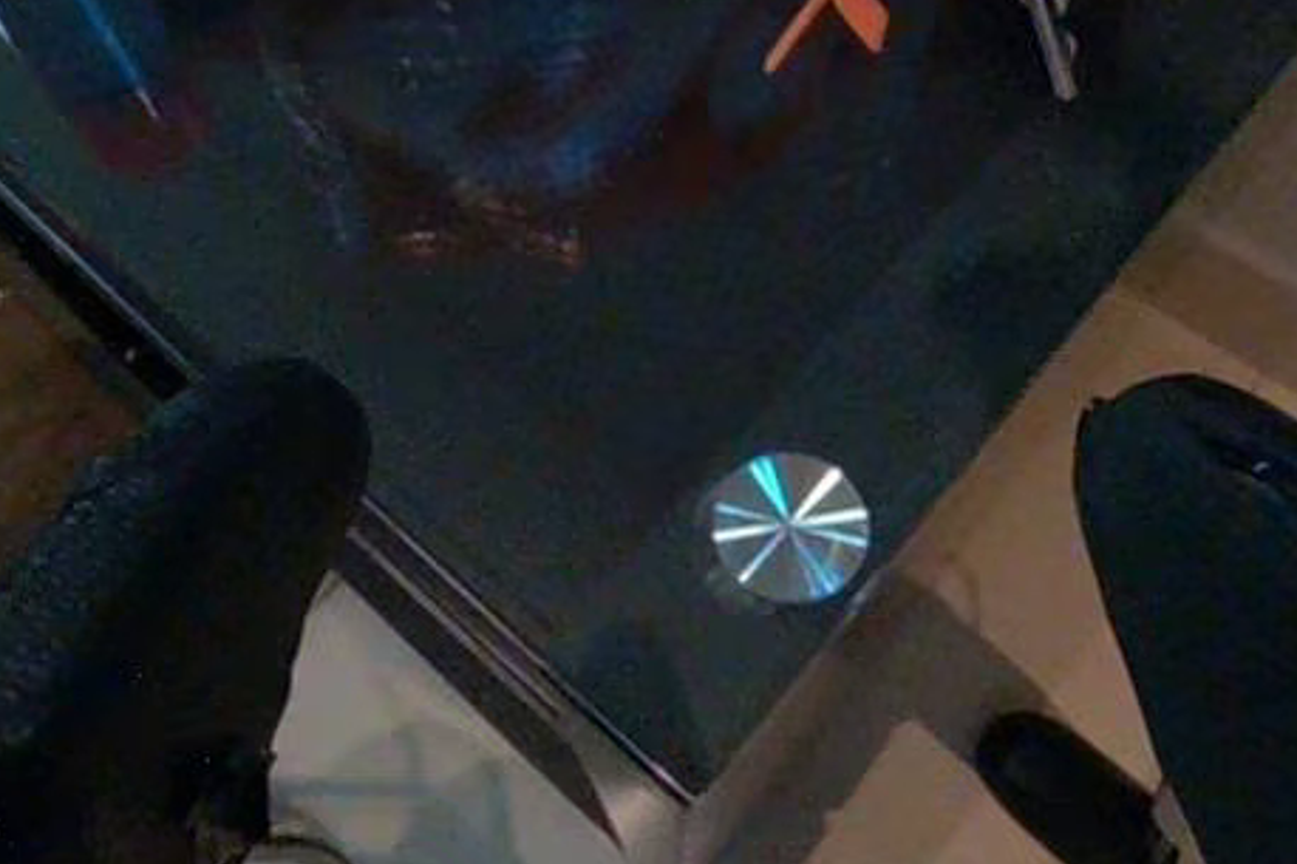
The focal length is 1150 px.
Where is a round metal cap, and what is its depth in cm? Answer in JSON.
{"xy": [791, 519], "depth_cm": 20.9}
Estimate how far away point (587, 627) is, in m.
0.204
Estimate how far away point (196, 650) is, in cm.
6.9
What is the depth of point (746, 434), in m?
0.219
